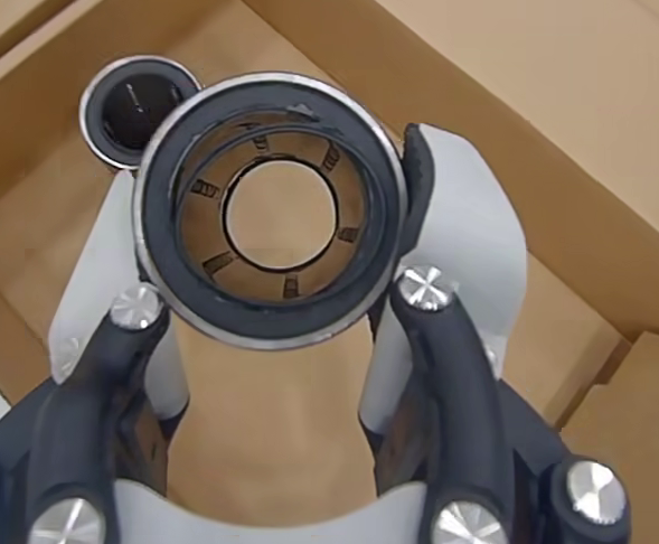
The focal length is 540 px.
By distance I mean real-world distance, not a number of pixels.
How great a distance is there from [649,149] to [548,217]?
0.059 metres

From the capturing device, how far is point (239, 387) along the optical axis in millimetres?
263

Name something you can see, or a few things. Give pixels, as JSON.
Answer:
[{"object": "ring", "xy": [278, 313]}]

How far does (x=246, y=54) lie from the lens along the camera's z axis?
287 mm

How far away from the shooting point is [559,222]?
10.16 inches

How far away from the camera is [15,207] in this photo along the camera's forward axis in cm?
26.2

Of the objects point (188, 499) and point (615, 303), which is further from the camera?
point (615, 303)

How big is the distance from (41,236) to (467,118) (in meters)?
0.217

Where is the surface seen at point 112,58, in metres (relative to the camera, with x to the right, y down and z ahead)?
(-0.113, -0.108, 0.255)

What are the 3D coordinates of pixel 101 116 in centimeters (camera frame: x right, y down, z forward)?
(-9.4, -6.2, 20.5)

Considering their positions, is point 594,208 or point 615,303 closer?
point 594,208

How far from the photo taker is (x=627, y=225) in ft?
0.768

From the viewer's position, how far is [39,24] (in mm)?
218

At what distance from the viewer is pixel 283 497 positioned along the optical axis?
0.844 ft

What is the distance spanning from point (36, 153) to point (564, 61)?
0.277 meters

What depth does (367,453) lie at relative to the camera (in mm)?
265

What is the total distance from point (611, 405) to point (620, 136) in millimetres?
124
